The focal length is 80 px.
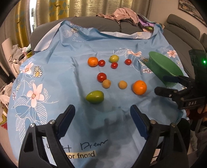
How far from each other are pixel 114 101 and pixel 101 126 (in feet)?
0.293

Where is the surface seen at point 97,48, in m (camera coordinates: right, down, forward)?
(-0.032, -0.200, 0.404)

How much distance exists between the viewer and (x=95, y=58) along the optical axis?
0.956 feet

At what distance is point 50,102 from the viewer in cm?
18.2

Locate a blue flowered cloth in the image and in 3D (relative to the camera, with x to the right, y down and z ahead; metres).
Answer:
(62, 72), at (-0.142, -0.041, 0.241)

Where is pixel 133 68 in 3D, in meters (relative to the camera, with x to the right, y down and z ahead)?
(0.127, -0.067, 0.322)

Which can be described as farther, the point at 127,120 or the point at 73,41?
the point at 73,41

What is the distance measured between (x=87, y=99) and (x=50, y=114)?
10.9 cm

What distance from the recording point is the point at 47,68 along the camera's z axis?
0.817 ft

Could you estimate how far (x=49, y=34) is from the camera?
361mm

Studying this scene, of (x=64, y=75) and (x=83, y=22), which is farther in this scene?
(x=83, y=22)

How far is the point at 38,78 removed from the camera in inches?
8.76

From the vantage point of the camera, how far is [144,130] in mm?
64

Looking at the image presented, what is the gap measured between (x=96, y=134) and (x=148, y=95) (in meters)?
0.181

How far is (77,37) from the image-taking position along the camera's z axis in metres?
0.477

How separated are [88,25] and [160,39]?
73.6 cm

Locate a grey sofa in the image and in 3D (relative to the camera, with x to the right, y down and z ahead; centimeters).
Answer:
[110, 24], at (5.4, -50.2, 52.1)

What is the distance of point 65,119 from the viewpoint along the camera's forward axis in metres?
0.078

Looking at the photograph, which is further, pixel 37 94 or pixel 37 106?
pixel 37 94

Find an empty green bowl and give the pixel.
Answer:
(164, 67)
